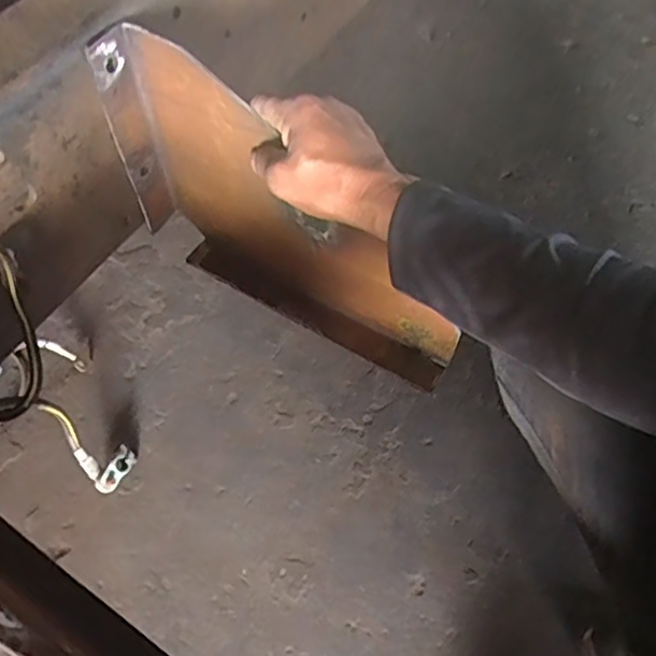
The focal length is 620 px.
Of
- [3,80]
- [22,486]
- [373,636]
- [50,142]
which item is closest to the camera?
[3,80]

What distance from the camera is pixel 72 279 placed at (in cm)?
57.2

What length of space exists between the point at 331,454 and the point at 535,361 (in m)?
0.402

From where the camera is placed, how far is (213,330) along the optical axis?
0.845m

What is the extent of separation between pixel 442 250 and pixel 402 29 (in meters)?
0.949

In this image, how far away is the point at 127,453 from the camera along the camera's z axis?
73.9cm

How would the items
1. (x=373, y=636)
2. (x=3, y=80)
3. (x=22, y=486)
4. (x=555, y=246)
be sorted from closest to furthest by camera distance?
(x=555, y=246), (x=3, y=80), (x=373, y=636), (x=22, y=486)

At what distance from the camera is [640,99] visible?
1.068 meters

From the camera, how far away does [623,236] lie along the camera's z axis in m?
0.924

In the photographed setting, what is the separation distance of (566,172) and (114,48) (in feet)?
2.588

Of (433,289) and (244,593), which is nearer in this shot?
(433,289)

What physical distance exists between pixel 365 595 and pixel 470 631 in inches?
4.58

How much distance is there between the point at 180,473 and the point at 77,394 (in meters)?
0.176

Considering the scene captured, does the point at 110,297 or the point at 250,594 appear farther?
the point at 110,297

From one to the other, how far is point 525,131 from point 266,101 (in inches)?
28.64

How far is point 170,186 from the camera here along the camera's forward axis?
629 millimetres

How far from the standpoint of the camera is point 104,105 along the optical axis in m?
0.505

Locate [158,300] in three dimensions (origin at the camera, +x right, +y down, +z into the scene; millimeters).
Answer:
(-237, -38, 870)

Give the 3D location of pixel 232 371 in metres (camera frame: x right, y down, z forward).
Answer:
(-0.125, 0.057, 0.812)

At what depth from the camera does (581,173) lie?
1016 mm

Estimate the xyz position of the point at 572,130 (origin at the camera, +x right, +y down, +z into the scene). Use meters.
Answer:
(0.406, -0.328, 1.031)

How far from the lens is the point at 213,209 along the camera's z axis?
615mm

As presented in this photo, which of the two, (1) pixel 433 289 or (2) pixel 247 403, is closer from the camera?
(1) pixel 433 289
